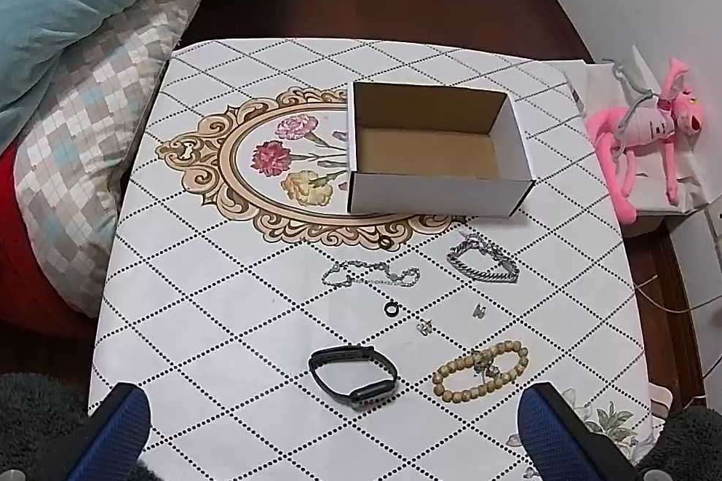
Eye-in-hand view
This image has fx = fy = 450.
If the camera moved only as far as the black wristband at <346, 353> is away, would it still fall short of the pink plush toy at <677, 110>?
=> yes
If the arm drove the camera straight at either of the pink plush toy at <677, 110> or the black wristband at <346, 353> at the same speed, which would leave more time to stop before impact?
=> the pink plush toy
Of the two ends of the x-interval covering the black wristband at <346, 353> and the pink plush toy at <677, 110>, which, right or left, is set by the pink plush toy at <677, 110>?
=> right
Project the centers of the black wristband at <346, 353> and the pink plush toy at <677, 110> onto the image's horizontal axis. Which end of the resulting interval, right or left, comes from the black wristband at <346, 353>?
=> left
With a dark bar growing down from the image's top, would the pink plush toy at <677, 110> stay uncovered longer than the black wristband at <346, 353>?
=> no
